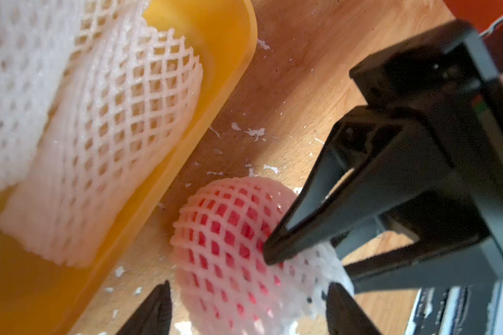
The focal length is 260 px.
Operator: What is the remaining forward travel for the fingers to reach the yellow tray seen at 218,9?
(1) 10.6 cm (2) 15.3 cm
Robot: (2)
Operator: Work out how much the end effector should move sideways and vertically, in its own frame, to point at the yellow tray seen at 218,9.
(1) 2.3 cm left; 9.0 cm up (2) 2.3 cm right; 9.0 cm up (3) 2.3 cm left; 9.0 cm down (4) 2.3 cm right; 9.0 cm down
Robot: (1)
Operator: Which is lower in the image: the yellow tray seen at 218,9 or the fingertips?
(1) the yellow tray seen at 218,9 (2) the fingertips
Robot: (2)
